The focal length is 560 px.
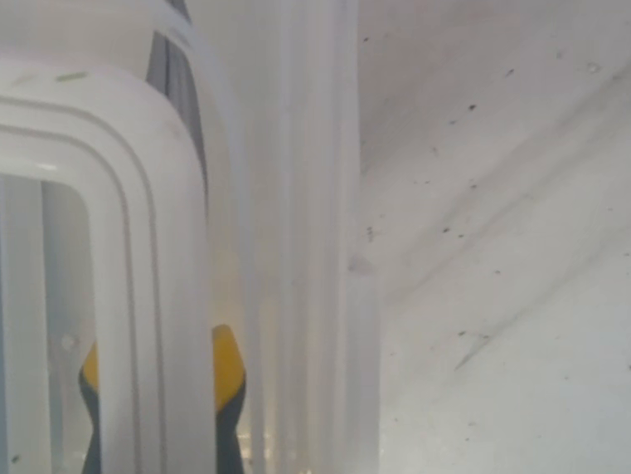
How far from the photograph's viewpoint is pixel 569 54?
215mm

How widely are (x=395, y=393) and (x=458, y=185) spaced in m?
0.08

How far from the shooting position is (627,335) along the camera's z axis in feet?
0.74

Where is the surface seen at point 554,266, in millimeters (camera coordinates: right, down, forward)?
(84, 9, 222)

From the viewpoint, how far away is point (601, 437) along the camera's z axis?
0.23 m

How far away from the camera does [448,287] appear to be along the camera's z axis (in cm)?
21.9

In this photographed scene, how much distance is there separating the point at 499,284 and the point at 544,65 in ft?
0.24

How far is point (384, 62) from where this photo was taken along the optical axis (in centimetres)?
20.8

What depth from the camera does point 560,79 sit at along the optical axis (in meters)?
0.21

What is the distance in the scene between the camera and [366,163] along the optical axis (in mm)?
211

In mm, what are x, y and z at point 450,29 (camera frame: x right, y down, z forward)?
(46, -70, 209)

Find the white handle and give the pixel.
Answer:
[147, 237]

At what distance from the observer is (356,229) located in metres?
0.21
